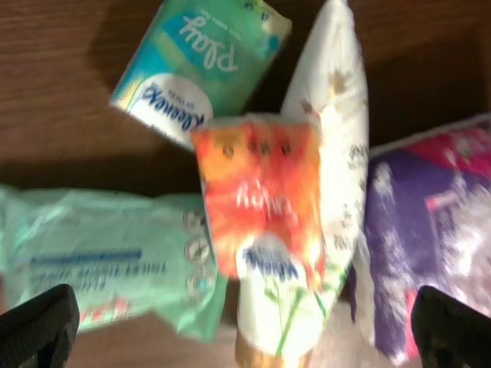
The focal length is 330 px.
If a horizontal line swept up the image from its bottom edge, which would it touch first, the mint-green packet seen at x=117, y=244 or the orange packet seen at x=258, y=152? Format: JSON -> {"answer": "the mint-green packet"}
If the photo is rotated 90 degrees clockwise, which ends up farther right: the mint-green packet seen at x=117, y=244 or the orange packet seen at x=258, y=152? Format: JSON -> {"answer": "the orange packet"}
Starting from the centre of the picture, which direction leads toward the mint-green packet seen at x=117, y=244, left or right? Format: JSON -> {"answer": "left"}
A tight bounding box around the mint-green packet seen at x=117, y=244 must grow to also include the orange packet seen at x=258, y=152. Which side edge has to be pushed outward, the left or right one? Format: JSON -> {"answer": "right"}
